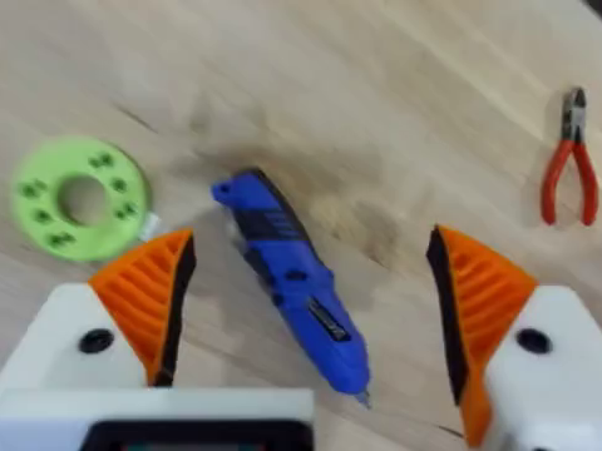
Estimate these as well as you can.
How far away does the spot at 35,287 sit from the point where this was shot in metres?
0.352
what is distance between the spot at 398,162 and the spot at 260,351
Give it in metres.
0.207
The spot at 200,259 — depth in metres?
0.379
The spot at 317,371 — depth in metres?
0.412
